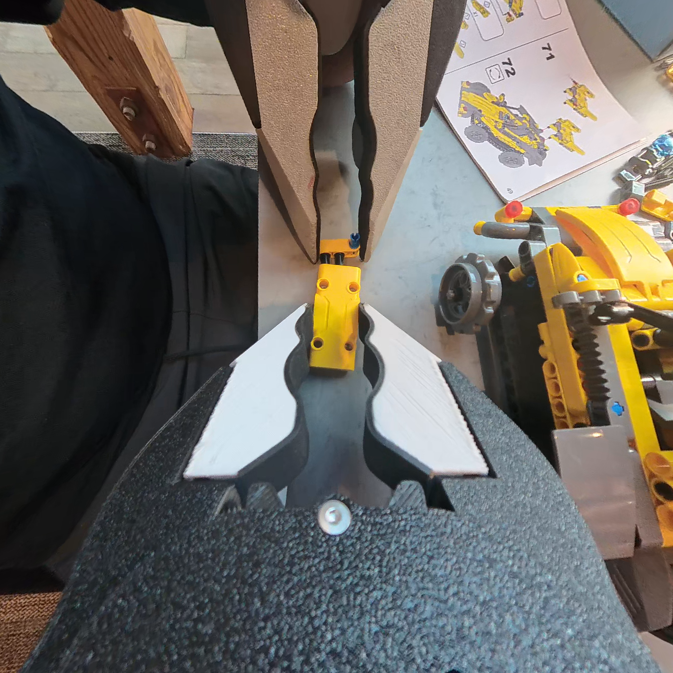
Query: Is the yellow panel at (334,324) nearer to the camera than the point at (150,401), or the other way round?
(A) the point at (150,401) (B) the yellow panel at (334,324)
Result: B
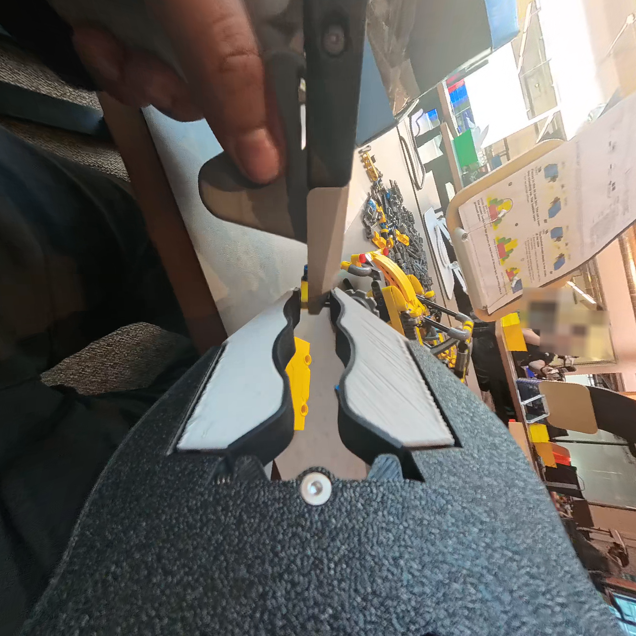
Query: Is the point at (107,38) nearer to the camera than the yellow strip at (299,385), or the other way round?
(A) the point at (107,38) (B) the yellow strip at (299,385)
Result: A
